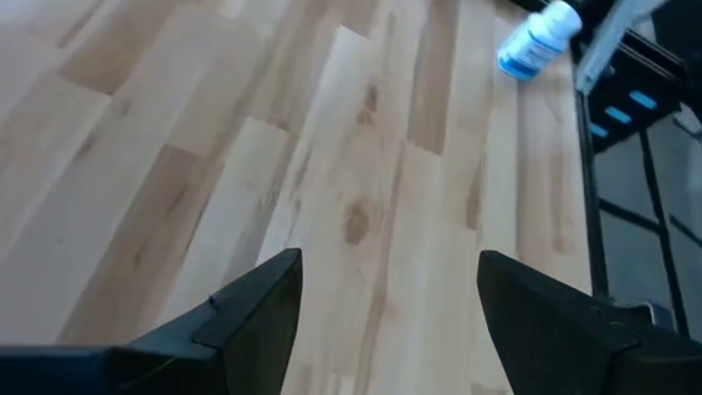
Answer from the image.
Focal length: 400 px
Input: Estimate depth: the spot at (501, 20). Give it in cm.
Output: Roughly 52.1 cm.
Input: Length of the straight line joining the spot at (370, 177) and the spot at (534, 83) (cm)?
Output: ~28.5 cm
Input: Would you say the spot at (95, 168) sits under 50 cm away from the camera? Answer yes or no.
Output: yes
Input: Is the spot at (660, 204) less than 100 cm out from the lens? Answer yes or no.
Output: no
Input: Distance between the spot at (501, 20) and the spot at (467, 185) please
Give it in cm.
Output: Just about 27.6 cm.
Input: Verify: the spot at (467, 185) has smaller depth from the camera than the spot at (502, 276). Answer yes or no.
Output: no
